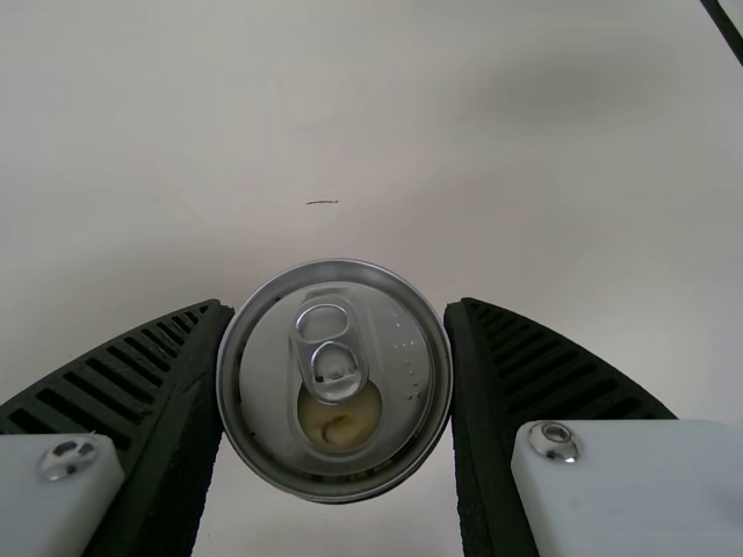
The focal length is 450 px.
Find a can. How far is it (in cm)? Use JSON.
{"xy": [337, 377], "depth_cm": 10.3}
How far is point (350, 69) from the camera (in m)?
0.368
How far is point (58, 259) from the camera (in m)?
0.298
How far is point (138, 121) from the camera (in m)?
0.336
